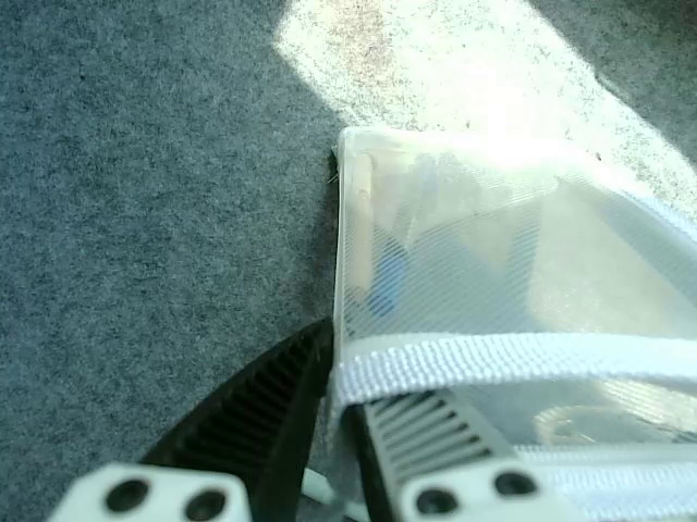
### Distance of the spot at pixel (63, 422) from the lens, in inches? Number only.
10.0

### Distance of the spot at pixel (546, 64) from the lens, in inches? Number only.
11.8

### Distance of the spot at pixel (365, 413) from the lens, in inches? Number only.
3.9

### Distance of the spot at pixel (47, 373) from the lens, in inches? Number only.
10.1

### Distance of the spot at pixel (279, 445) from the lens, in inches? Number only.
3.5

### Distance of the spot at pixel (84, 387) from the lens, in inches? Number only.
10.1

